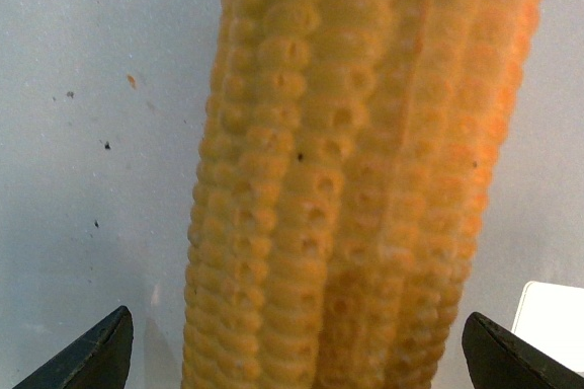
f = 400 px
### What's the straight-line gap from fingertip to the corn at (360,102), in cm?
5.9 cm

